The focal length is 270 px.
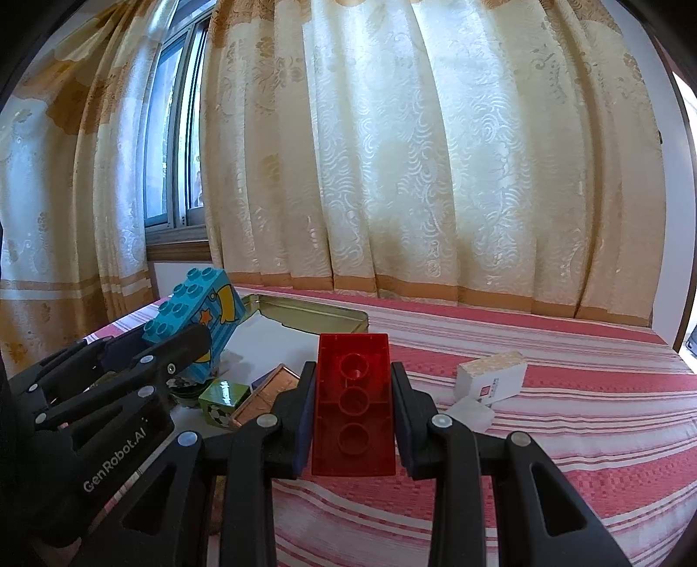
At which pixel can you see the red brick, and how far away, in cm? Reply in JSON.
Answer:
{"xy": [353, 405], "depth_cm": 9.8}

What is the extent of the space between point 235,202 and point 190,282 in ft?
1.498

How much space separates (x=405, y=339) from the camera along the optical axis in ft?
1.193

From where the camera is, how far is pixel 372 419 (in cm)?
9.4

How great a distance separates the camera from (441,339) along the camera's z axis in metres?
0.359

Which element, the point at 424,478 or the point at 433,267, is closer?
the point at 424,478

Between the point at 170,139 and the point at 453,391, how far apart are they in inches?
43.85

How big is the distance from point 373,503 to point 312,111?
0.580 m

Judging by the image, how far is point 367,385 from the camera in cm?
10.2

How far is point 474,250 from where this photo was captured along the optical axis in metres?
0.437

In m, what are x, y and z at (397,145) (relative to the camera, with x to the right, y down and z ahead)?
(0.080, -0.270, 0.408)

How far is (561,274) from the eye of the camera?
0.384 m

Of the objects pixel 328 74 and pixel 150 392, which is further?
pixel 328 74

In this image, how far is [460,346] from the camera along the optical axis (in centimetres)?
34.2

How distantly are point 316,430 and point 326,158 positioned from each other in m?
0.450

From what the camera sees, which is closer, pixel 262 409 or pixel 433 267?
pixel 262 409

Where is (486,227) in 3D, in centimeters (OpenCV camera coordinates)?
(23.3, -12.6, 40.9)

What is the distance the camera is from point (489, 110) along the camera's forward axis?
1.034ft
